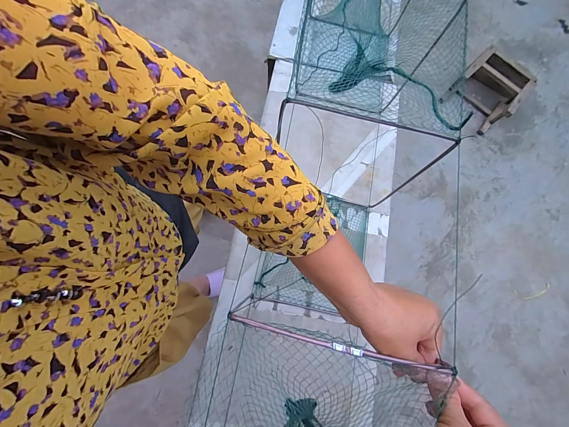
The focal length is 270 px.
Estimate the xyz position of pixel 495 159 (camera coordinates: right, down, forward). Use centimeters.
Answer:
(111.1, -28.3, 144.8)

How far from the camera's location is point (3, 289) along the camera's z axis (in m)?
0.169

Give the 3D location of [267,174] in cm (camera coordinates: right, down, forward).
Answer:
(-1.2, -2.8, 19.5)

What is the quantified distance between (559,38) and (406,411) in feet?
8.330

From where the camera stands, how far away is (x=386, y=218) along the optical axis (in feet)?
1.852

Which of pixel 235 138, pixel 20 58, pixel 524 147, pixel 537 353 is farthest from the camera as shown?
pixel 524 147

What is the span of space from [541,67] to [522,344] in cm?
162.1

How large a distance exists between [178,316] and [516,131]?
73.68 inches

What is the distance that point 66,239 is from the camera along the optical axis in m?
0.185

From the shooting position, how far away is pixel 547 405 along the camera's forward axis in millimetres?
1115

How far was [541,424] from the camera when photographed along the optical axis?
1104mm

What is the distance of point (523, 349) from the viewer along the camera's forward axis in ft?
3.804

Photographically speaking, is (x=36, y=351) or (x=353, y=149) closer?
(x=36, y=351)

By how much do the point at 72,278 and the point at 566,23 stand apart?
276.6 cm

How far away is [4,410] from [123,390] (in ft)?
3.811

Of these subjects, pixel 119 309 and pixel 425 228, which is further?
pixel 425 228

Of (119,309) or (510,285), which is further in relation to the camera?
(510,285)

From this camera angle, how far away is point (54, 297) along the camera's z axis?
195mm

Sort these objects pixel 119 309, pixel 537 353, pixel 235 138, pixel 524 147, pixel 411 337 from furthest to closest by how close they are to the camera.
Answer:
pixel 524 147 > pixel 537 353 > pixel 119 309 > pixel 411 337 > pixel 235 138

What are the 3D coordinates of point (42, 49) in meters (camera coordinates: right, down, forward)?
(-0.107, -0.072, 0.122)

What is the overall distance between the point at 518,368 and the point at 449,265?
0.471 m

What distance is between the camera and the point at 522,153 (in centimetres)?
146.7

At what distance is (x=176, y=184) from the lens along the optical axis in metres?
0.213
